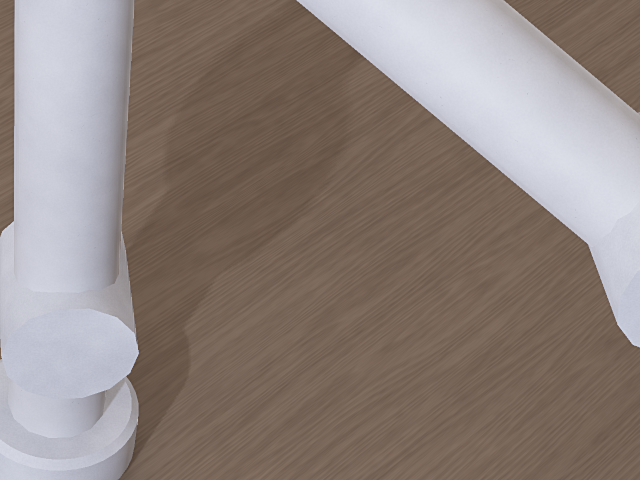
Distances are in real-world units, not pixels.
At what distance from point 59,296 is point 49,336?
0.83 inches

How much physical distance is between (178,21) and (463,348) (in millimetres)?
335

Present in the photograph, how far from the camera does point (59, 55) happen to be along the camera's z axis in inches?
31.49

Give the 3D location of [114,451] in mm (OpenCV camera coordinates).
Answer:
(-107, 110, 979)

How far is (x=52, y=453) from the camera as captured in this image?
0.968 m

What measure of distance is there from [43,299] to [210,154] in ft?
1.055

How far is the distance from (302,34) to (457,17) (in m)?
0.607

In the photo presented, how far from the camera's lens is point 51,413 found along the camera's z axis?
0.961 metres

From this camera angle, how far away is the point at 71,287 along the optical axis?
35.38 inches

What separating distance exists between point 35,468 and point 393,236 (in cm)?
30.9

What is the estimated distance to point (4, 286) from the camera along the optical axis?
3.037ft

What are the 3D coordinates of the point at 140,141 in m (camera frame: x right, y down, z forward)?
(-0.114, -0.063, 1.203)

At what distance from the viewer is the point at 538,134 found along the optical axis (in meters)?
0.710

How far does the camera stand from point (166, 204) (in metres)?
1.165

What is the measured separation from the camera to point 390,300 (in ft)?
3.722

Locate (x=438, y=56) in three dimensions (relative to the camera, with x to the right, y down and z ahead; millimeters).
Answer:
(44, -69, 708)

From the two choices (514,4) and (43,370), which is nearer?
(43,370)

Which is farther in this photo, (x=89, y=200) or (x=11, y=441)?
(x=11, y=441)

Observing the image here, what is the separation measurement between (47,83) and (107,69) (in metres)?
0.027

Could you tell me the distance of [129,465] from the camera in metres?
1.014

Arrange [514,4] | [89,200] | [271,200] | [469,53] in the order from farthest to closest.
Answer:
[514,4] → [271,200] → [89,200] → [469,53]

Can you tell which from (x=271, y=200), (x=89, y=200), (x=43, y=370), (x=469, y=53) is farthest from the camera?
(x=271, y=200)
